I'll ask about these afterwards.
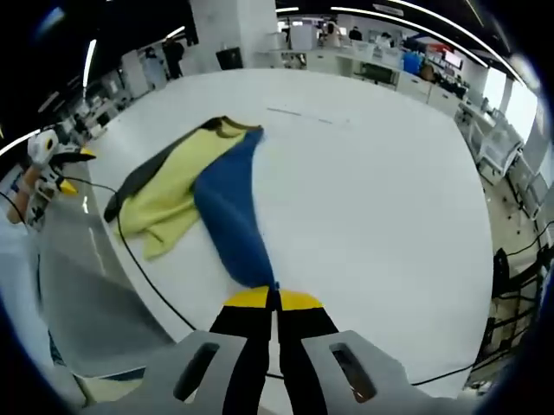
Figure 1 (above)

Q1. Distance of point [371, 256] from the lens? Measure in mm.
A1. 227 mm

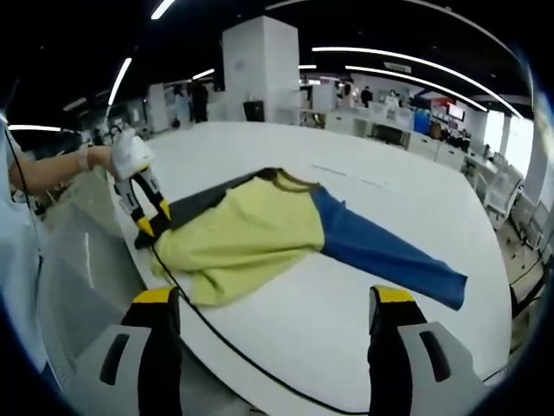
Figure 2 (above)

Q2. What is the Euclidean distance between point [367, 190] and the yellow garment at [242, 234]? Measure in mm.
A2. 357 mm

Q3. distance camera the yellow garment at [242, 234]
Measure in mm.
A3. 334 mm

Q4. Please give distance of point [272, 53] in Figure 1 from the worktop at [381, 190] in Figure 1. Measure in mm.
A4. 3179 mm

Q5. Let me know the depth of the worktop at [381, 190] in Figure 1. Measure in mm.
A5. 292 mm

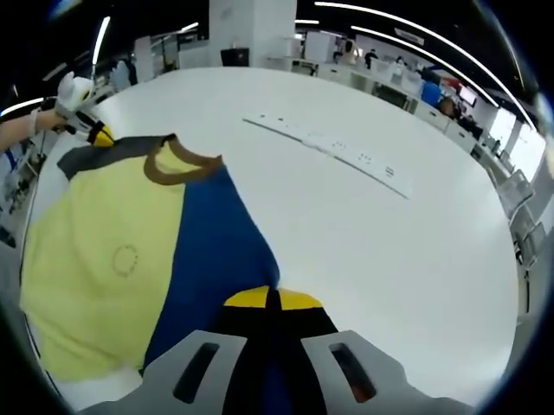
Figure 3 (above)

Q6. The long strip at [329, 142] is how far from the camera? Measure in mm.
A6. 259 mm

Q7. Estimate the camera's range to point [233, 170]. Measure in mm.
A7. 207 mm

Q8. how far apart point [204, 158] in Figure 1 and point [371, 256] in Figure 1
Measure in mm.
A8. 381 mm

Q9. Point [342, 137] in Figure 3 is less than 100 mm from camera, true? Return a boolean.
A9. false

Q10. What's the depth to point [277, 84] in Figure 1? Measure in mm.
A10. 686 mm

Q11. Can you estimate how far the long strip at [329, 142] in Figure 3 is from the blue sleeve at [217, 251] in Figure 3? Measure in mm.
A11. 222 mm

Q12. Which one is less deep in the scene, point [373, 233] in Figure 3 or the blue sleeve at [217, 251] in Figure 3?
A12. the blue sleeve at [217, 251] in Figure 3

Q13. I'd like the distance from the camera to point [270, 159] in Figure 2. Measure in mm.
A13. 656 mm

